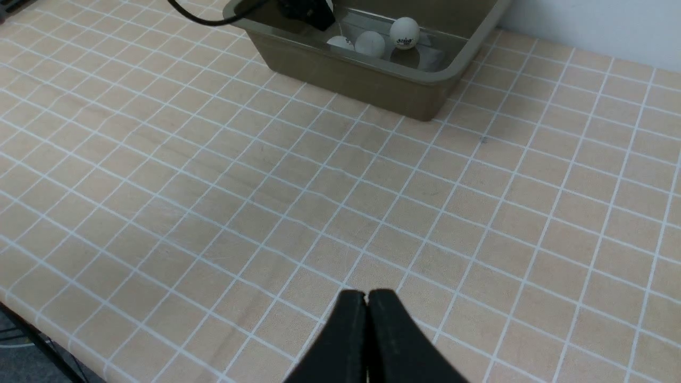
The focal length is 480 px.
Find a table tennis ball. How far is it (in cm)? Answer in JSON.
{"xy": [405, 27], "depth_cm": 61.9}
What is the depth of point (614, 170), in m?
0.503
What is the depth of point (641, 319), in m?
0.407
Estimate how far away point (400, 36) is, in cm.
62.1
